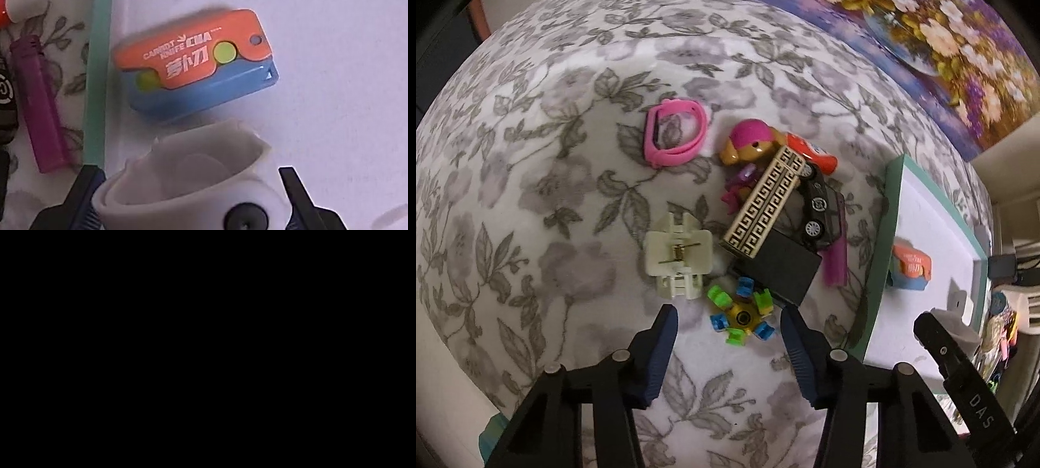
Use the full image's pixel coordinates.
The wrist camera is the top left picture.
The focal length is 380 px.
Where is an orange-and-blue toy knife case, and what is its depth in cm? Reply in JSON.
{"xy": [196, 64], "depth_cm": 17.2}
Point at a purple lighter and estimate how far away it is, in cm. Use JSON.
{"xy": [41, 108], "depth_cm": 19.8}
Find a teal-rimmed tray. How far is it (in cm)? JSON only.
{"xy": [102, 33], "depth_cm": 18.7}
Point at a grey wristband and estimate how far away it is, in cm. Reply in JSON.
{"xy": [177, 213], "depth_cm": 8.1}
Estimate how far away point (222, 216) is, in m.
0.08
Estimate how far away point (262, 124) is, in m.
0.18
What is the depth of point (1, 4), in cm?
21.3
